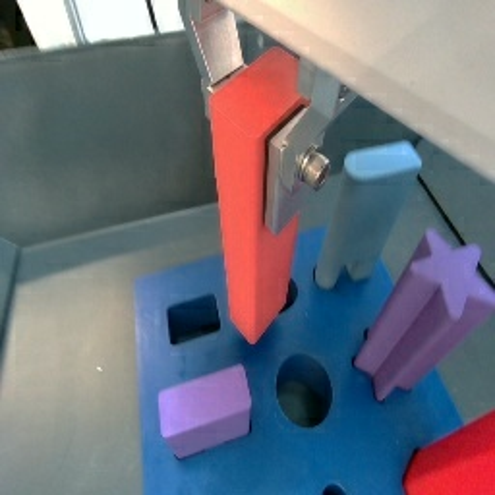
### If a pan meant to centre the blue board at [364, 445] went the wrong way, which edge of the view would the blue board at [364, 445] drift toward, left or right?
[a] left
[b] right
[b] right

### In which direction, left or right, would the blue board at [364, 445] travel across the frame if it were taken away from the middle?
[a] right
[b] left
[a] right

